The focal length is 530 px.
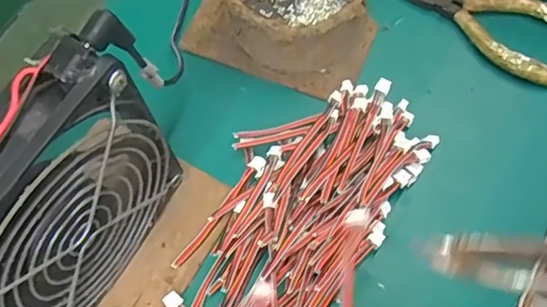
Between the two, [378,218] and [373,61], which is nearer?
[378,218]

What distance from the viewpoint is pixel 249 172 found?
303 mm

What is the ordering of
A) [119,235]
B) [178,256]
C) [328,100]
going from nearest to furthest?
[119,235]
[178,256]
[328,100]

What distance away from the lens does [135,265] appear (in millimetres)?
289

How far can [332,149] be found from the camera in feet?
0.970

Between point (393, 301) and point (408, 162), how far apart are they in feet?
0.256

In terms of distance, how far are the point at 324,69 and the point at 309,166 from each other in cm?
6.9

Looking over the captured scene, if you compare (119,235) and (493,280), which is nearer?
(493,280)

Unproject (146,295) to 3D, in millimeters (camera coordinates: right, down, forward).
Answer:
(-67, 76, 283)

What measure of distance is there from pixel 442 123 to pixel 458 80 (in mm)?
32

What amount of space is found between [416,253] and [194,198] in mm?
129

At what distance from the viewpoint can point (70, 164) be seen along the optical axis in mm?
200

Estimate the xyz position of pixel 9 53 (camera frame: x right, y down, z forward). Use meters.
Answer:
(-0.157, -0.059, 0.342)

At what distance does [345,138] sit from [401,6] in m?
0.111

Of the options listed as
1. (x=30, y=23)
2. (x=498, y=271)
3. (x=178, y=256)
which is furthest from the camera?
(x=30, y=23)

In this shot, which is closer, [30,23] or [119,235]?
[119,235]

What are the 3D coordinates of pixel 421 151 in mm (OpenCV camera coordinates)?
(84, -1, 296)

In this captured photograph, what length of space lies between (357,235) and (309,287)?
42 millimetres

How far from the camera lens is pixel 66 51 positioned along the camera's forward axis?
0.193 m

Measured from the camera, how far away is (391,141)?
294mm

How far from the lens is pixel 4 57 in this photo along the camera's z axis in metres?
0.340

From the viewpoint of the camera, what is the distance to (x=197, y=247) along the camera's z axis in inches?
11.46

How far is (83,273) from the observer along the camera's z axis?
249 mm
